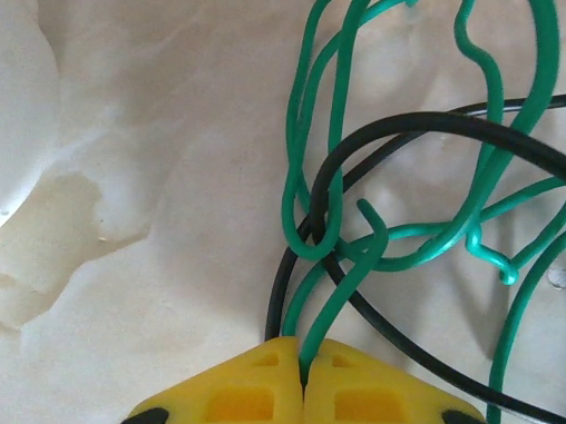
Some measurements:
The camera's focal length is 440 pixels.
dist the table at [152, 155] to the spot at [201, 273]? (Unit: cm) Leave out the unit. Answer: 3.3
Give me the depth of the spot at [366, 78]. (Unit: cm) Leave out the unit. Answer: 12.0
Give the depth of the spot at [31, 343] relative to the camera. (Unit: cm) Leave out the unit. Answer: 9.9
Range to the table at [152, 155]? (Unit: cm) Leave out the unit. Answer: 11.2
